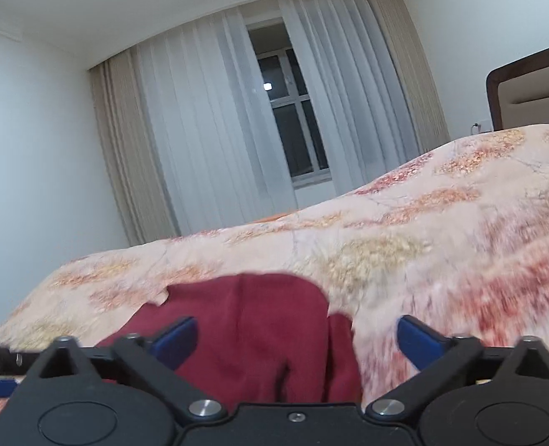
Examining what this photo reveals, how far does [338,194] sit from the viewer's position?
277.6 cm

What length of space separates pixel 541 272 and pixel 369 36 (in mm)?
3031

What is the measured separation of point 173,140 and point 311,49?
152.8 cm

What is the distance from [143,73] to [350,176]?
2.247 m

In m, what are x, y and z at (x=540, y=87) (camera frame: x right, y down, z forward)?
(1.312, -0.723, 1.028)

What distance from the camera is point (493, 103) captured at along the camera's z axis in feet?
5.007

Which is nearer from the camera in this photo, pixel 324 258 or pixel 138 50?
pixel 324 258

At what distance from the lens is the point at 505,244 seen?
29.7cm

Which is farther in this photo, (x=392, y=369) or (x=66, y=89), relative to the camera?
(x=66, y=89)

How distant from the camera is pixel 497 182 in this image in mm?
515

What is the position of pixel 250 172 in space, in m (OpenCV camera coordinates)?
(-0.217, -0.454, 2.769)

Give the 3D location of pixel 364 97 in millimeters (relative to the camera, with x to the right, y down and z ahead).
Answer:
(801, -1161, 2627)

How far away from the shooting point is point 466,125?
7.201 ft

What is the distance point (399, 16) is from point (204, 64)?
1.948 metres

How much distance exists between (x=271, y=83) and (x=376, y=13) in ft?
4.490

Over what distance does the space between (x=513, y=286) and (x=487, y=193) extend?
334mm

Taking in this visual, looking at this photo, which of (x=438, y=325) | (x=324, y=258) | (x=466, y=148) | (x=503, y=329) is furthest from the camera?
(x=466, y=148)

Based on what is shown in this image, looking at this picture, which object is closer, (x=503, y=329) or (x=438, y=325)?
(x=503, y=329)

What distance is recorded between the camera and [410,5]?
7.506ft

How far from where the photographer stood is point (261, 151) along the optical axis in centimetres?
275.1

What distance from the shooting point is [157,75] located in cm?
263.5

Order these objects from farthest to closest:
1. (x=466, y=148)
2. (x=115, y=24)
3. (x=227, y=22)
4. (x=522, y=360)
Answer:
1. (x=227, y=22)
2. (x=115, y=24)
3. (x=466, y=148)
4. (x=522, y=360)

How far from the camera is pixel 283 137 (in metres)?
3.154
